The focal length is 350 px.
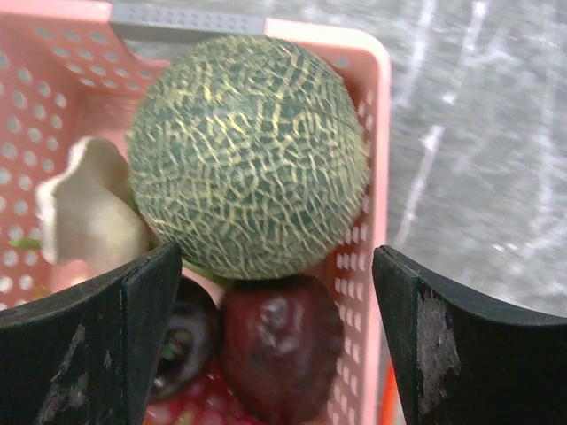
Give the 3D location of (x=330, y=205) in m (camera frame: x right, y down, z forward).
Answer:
(0.016, -0.002, 0.138)

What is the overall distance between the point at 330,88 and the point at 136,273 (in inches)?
3.98

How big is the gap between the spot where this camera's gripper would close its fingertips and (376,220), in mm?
48

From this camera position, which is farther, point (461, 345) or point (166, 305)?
point (166, 305)

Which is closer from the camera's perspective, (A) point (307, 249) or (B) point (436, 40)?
(A) point (307, 249)

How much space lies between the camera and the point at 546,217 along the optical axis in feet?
0.83

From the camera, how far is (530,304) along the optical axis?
0.24 meters

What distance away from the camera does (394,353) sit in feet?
0.40

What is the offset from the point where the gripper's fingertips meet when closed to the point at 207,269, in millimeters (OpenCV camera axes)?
(-32, 9, 0)

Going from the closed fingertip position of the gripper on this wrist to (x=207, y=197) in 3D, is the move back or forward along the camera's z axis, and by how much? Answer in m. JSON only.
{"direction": "back", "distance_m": 0.021}

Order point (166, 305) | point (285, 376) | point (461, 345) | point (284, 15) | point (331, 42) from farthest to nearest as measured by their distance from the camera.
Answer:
point (284, 15) → point (331, 42) → point (285, 376) → point (166, 305) → point (461, 345)

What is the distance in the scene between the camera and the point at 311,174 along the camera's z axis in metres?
0.13

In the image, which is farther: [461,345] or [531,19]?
[531,19]

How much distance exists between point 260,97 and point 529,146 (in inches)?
9.24

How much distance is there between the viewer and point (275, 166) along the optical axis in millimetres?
127

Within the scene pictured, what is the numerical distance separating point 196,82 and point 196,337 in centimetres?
10.8

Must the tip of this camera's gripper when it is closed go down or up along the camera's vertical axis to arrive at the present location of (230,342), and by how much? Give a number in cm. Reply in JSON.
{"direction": "down", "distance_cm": 4.5}

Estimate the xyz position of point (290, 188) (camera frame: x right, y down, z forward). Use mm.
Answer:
(0, -8, 129)

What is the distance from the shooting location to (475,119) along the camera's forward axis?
0.863 feet

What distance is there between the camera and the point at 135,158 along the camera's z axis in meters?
0.14

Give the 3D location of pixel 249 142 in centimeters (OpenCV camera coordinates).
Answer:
(-1.5, -2.4, 12.5)

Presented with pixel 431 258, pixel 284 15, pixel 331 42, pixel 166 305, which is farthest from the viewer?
pixel 284 15

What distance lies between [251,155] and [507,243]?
0.711ft

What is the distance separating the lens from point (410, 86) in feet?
0.87

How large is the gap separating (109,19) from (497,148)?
0.27m

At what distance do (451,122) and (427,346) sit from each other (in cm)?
21.6

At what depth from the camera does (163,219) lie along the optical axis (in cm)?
13.8
